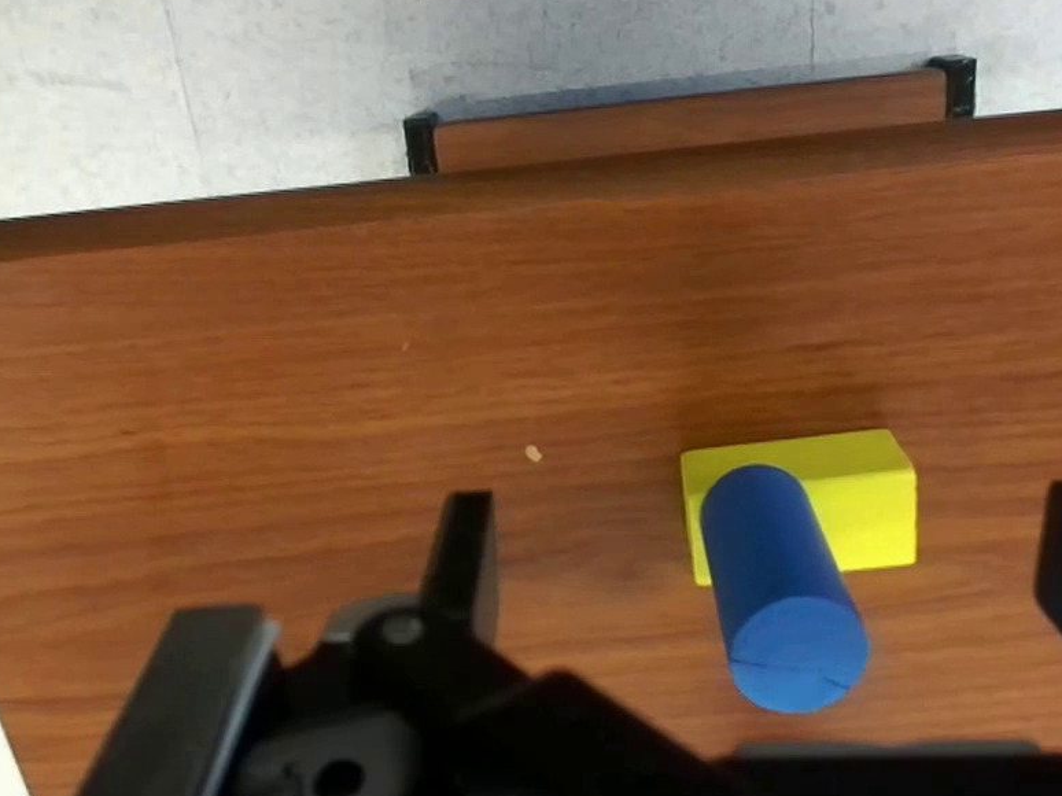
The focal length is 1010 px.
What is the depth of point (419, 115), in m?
0.98
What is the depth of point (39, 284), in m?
0.27
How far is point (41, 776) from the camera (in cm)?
34.1
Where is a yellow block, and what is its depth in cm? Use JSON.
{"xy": [850, 467], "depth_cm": 25.8}
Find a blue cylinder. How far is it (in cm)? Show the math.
Pixel: (788, 614)
Opposite edges: (718, 607), (837, 570)
Size in pixels = sqrt((837 - 718)^2 + (607 - 570)^2) = 125 px
Physical size: about 2.5 cm
Depth = focal length * physical size / size in pixels = 1010 * 2.5 / 125 = 20.2 cm
